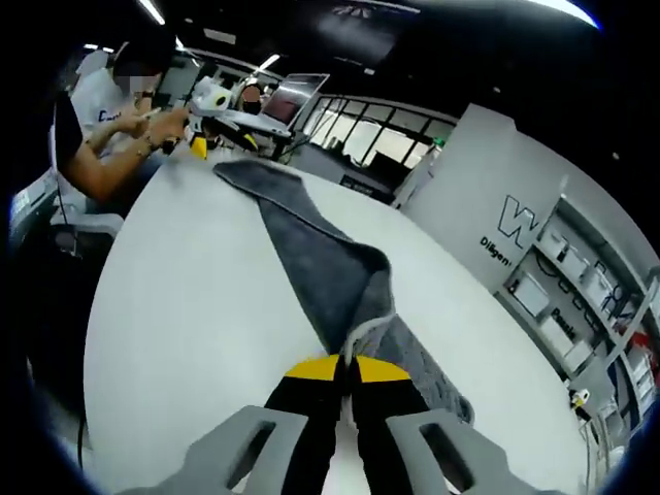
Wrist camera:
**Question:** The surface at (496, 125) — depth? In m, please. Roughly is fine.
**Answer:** About 1.84 meters

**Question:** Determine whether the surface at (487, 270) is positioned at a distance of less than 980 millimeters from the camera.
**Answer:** No

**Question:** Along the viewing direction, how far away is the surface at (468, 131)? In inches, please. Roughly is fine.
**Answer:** About 81 inches

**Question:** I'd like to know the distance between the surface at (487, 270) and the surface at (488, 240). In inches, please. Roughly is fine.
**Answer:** About 13 inches

